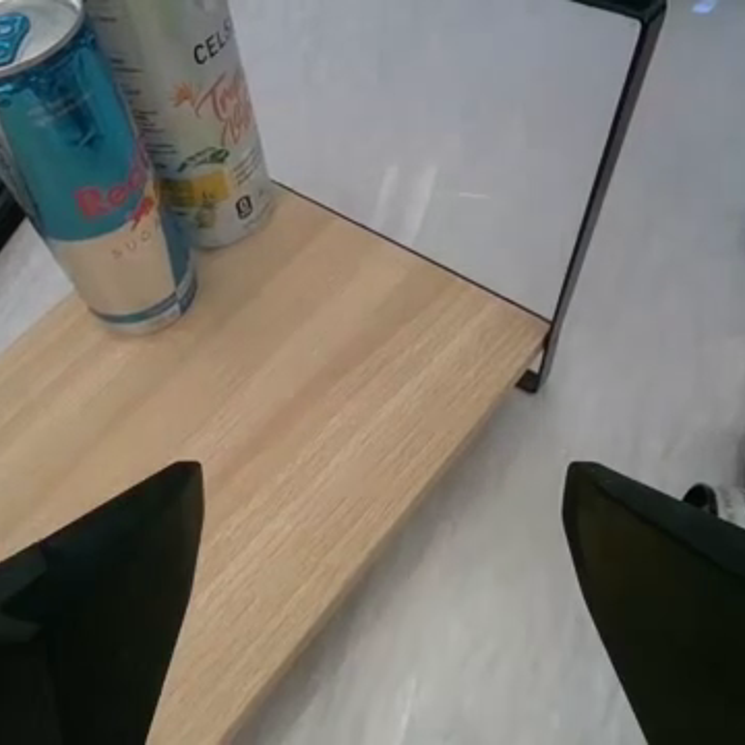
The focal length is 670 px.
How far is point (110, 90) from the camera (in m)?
0.23
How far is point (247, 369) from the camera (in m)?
0.29
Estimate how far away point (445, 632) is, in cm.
26.5
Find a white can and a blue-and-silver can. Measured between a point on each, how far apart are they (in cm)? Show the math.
White can: at (166, 38), depth ≈ 23.5 cm
Blue-and-silver can: at (15, 58), depth ≈ 20.0 cm
Offset across the image ≈ 4.5 cm
Depth offset = 23.5 - 20.0 = 3.5 cm
Total distance = √(offset across the image² + depth offset²) = √(4.5² + 3.5²) = 5.7 cm
